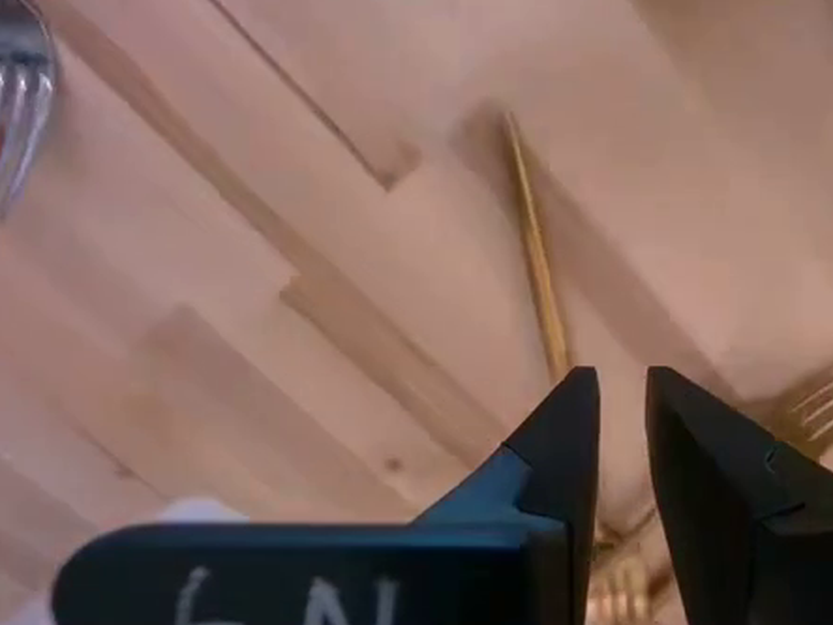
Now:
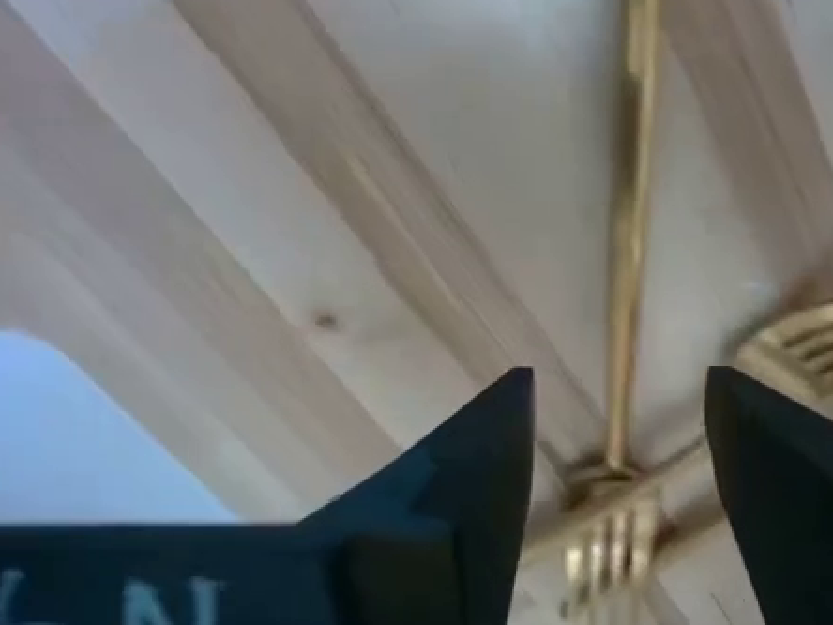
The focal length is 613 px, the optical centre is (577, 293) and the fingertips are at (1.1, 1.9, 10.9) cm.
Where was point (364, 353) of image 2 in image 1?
[422, 483]
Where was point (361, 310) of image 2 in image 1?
[414, 455]
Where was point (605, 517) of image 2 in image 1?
[607, 573]
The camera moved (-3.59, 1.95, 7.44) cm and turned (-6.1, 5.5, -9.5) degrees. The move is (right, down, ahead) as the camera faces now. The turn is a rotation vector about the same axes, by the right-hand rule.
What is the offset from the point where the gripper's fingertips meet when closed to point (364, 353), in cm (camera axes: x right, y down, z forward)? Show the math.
Match in image 1: (422, 483)
Lens distortion: small
Corrected for the turn = (422, 483) rotated by (6.1, -5.5, 9.5) degrees = (338, 386)
Parallax in y = 386 − 353 = 33 px
Pixels from centre = 386 − 293 = 93 px
Depth = (focal length × move down − pixels from centre × move ahead) ÷ parallax = (613 × 1.95 − 93 × 7.44) ÷ 33 = (1195.35 − 691.92) ÷ 33 = 503.43 ÷ 33 = 15.3 cm
Right of the camera = (x − centre x) × depth ÷ focal length = (364 − 577) × 15.3 ÷ 613 = -5.3 cm
Down from the camera = (y − centre y) × depth ÷ focal length = (353 − 293) × 15.3 ÷ 613 = 1.5 cm
From the fingertips = (right, down, depth) − fingertips = (-5.3, 1.5, 15.3) − (1.1, 1.9, 10.9) = (-6.4, -0.4, 4.4) cm
Between the fingers? no
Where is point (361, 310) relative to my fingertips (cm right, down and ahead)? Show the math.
Match in image 1: (414, 455)
Lens distortion: small
Corrected for the turn = (414, 455) rotated by (6.1, -5.5, 9.5) degrees = (334, 357)
Parallax in y = 357 − 310 = 47 px
Pixels from centre = 357 − 293 = 64 px
Depth = (focal length × move down − pixels from centre × move ahead) ÷ parallax = (613 × 1.95 − 64 × 7.44) ÷ 47 = (1195.35 − 476.16) ÷ 47 = 719.19 ÷ 47 = 15.3 cm
Right of the camera = (x − centre x) × depth ÷ focal length = (361 − 577) × 15.3 ÷ 613 = -5.4 cm
Down from the camera = (y − centre y) × depth ÷ focal length = (310 − 293) × 15.3 ÷ 613 = 0.4 cm
From the fingertips = (right, down, depth) − fingertips = (-5.4, 0.4, 15.3) − (1.1, 1.9, 10.9) = (-6.5, -1.5, 4.4) cm
Between the fingers? no
